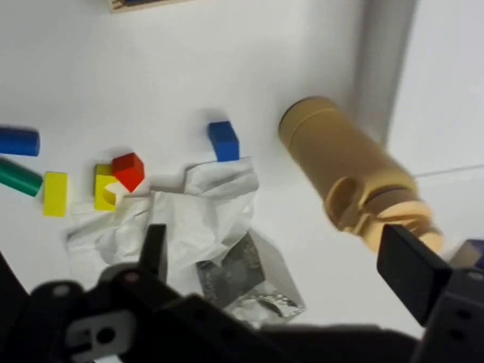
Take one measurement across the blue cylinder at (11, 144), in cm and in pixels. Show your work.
True size ~ 3.5 cm
Opposite edges: (11, 154), (13, 127)
Apparent size = sqrt((13 - 11)**2 + (154 - 127)**2) = 27 px
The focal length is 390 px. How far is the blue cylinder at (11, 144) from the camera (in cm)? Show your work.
Distance from the camera = focal length * true size / apparent size = 390 * 3.5 / 27 = 50.6 cm
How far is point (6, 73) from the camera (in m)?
0.480
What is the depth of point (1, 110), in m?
0.504
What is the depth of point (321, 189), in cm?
47.8
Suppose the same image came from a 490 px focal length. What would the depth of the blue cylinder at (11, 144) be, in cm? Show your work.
Distance from the camera = focal length * true size / apparent size = 490 * 3.5 / 27 = 63.5 cm
